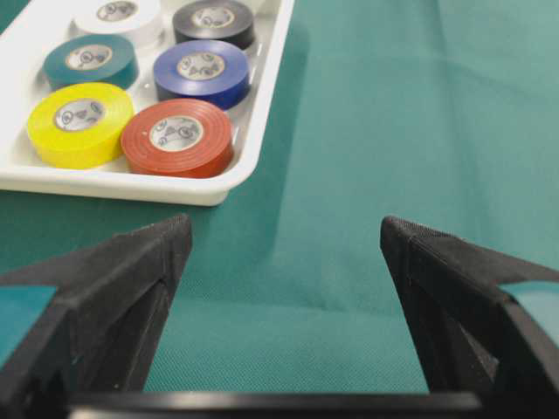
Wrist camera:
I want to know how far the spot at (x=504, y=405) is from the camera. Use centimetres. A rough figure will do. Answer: 9
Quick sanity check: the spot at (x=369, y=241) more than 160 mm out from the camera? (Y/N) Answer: Y
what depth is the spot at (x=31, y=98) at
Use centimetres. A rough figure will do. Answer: 44
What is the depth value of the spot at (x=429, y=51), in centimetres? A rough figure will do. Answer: 47
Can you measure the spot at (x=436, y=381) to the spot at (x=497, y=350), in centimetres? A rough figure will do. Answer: 3
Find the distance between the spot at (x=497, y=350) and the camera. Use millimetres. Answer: 95
